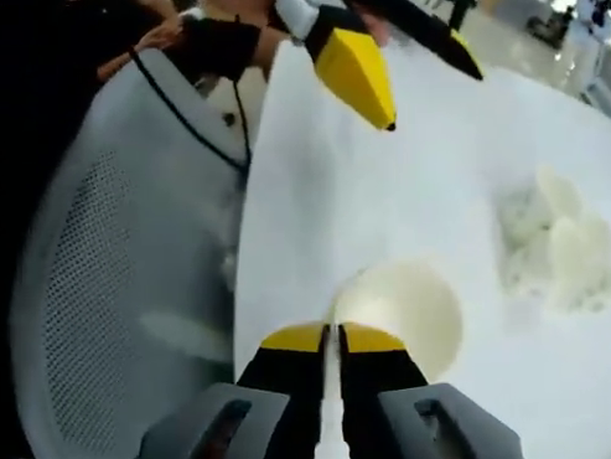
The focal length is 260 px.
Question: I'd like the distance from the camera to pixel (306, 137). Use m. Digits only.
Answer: 0.298

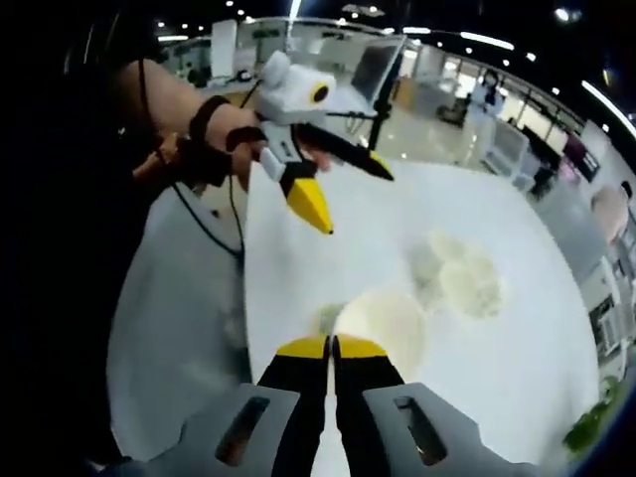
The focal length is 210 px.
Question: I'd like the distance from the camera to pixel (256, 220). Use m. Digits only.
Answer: 0.390

